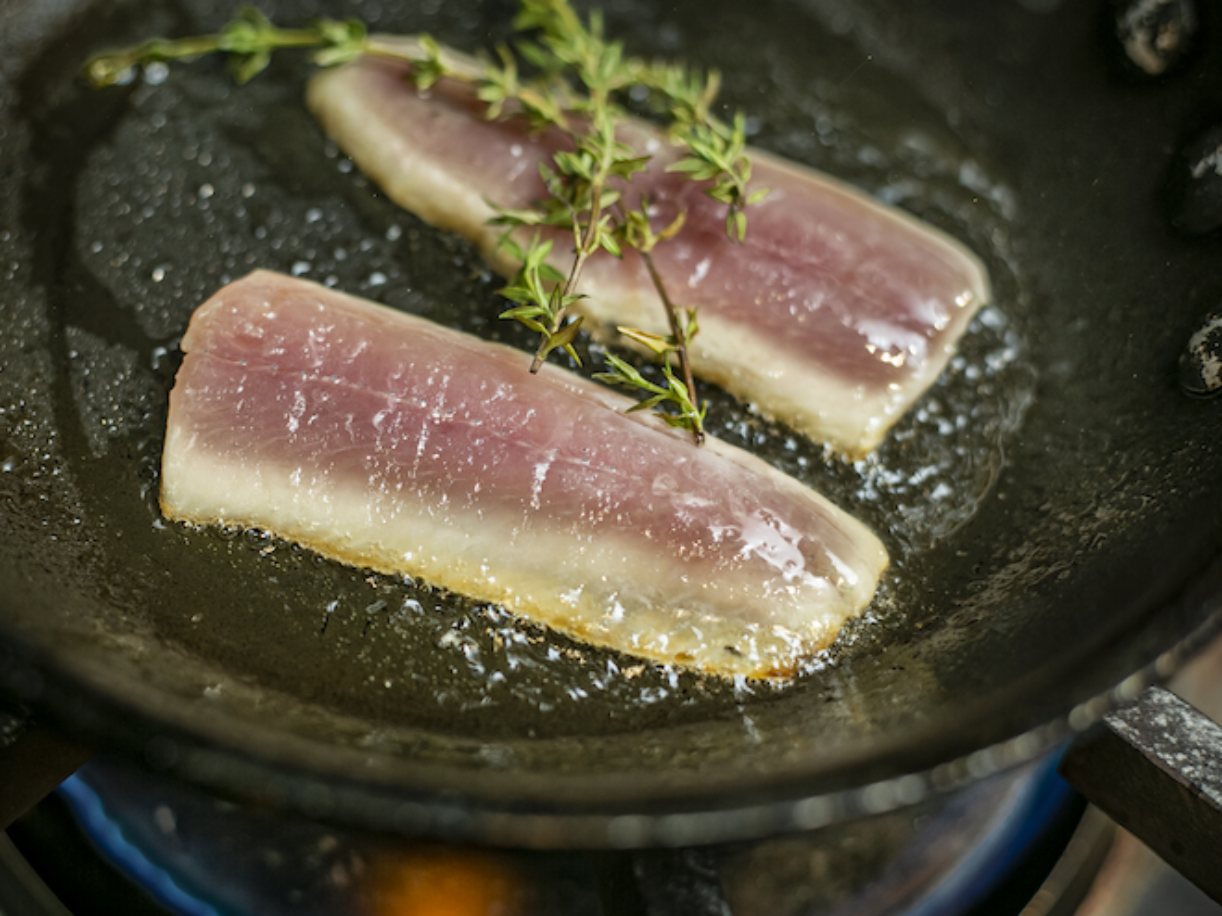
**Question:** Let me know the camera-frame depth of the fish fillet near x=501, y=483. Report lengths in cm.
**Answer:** about 23.1 cm

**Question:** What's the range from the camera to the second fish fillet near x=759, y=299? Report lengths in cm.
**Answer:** about 25.5 cm

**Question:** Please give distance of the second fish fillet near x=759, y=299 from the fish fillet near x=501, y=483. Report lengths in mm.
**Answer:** about 59 mm

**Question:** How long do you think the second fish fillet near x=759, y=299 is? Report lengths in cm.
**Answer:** about 11.8 cm

